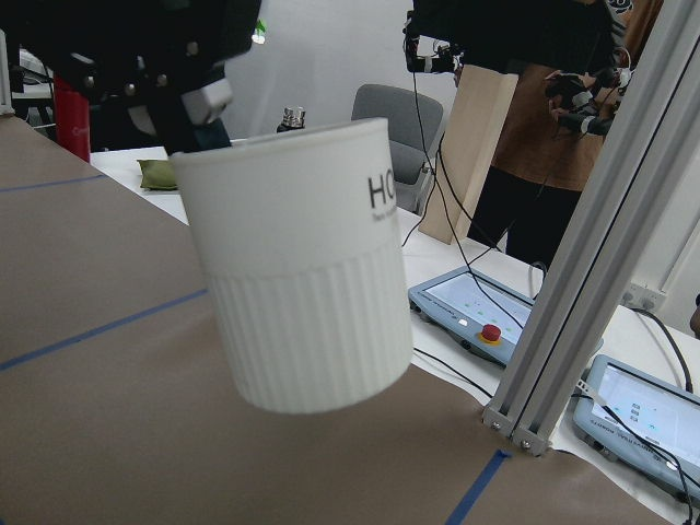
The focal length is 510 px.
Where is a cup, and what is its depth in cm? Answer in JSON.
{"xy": [290, 210], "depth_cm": 20.3}
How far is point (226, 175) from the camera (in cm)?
20.1
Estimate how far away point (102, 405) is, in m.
0.460
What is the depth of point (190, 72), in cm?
20.1
